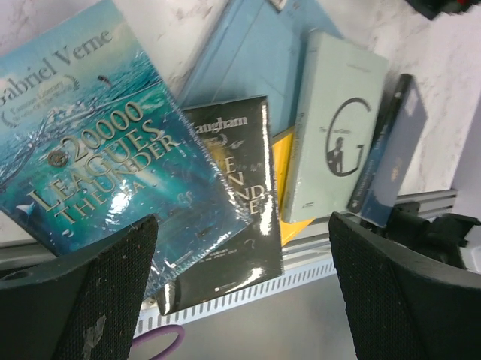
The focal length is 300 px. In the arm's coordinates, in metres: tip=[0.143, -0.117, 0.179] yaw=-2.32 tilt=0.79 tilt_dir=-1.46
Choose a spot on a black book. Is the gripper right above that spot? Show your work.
Black book: pixel (233, 127)
Where the gripper would land: (164, 168)
Error right in the image ≈ 0.072 m
Error up in the image ≈ 0.026 m
Image right, in the arm's axes = (cos(yaw), sin(yaw)) = (cos(-2.32), sin(-2.32)) = (-0.681, -0.732)
Image up, in the arm's axes = (-sin(yaw), cos(yaw)) = (0.732, -0.681)
Move = error right · image right + error up · image up = 0.072 · (-0.681, -0.732) + 0.026 · (0.732, -0.681) = (-0.030, -0.070) m
Target = tip + move = (0.143, -0.117) + (-0.030, -0.070) = (0.113, -0.187) m
Length of the move = √((-0.030)² + (-0.070)²) = 0.076 m
Lined up (within 0.02 m)? 0.076 ≥ 0.02, so no
